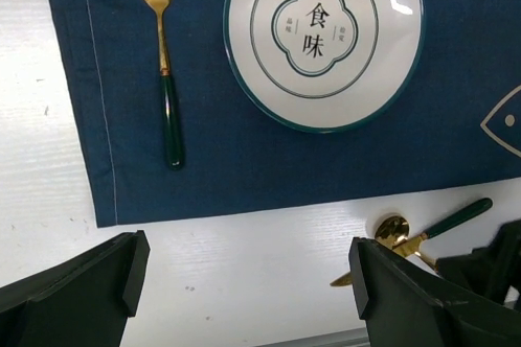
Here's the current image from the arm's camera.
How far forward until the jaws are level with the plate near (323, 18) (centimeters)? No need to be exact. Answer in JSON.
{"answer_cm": 27}
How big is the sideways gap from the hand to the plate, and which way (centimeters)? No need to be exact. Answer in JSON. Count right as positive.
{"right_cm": 6}
